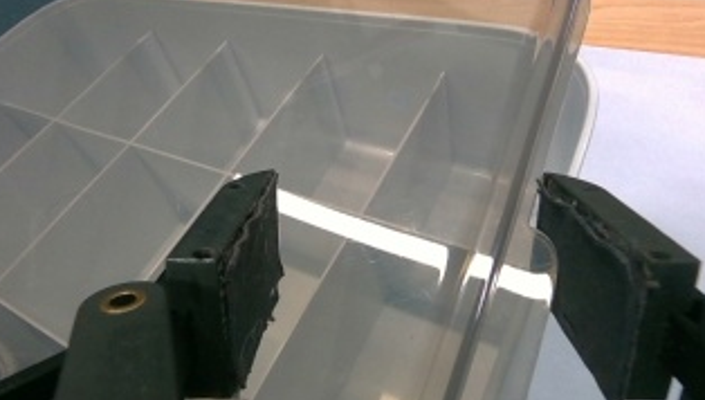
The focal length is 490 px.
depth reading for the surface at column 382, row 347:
18.9cm
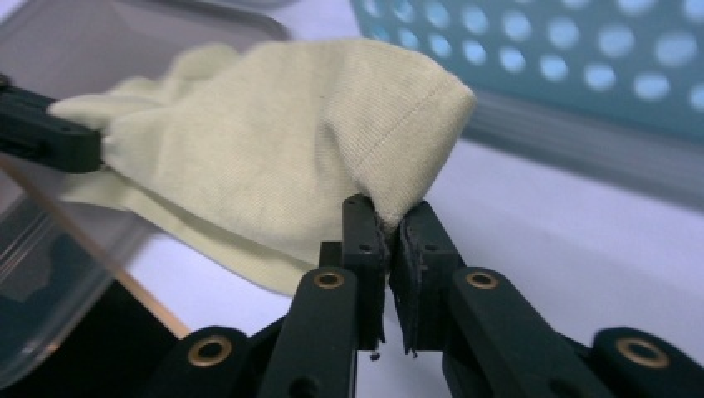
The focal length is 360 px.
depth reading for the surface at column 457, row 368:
6.9cm
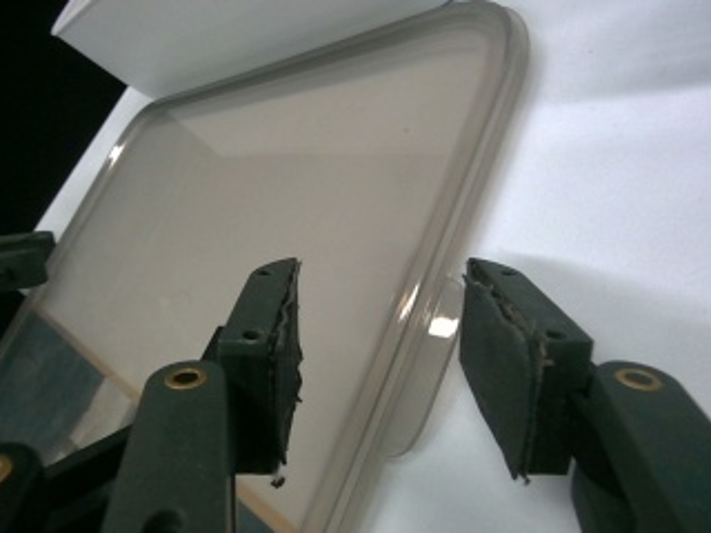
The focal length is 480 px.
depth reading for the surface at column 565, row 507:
7.3cm
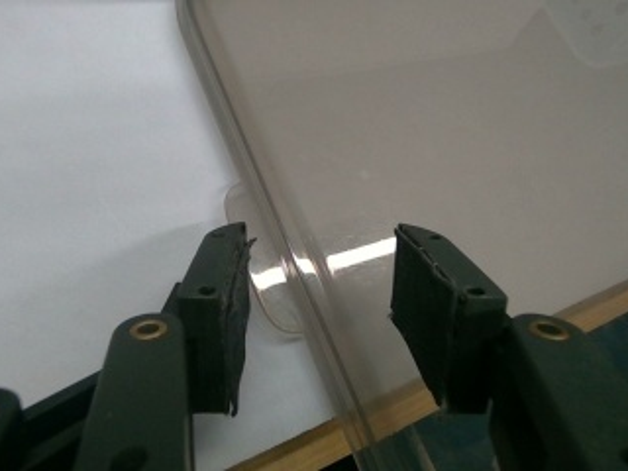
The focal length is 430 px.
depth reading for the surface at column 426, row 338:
8.0cm
